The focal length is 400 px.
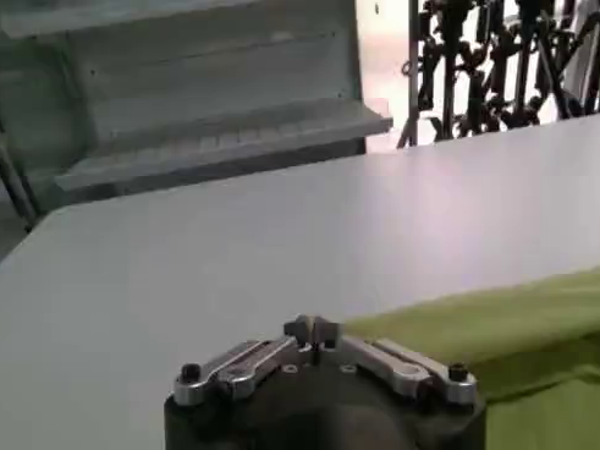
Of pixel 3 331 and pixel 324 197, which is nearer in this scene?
pixel 3 331

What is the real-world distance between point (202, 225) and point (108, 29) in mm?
1029

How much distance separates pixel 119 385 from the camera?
0.934 ft

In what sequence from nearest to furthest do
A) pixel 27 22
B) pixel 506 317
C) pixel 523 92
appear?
pixel 506 317
pixel 27 22
pixel 523 92

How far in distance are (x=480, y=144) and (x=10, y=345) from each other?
0.664 meters

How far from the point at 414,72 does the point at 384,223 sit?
65.2cm

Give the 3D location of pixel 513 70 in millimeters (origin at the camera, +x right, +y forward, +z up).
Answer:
(685, 1313, 495)

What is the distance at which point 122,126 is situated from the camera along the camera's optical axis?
4.361 ft

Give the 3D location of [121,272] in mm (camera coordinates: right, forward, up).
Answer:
(-194, 431, -51)

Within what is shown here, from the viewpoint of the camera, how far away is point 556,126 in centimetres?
69.0

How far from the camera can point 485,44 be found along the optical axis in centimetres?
107.8

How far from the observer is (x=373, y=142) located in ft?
5.045

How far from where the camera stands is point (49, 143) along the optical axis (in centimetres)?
105.0

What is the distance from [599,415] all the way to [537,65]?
58.00 inches

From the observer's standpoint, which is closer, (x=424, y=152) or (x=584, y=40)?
(x=424, y=152)

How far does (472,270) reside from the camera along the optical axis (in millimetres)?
359

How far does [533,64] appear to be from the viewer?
55.07 inches

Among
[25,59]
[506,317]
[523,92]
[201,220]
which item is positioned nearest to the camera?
[506,317]

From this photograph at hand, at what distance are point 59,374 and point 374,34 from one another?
142.5 cm

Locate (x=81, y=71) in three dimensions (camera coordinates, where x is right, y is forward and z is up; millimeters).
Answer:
(-689, 1247, 483)

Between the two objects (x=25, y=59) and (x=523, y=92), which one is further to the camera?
(x=523, y=92)

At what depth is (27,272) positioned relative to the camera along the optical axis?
0.454m

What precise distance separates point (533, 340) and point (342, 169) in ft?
1.397
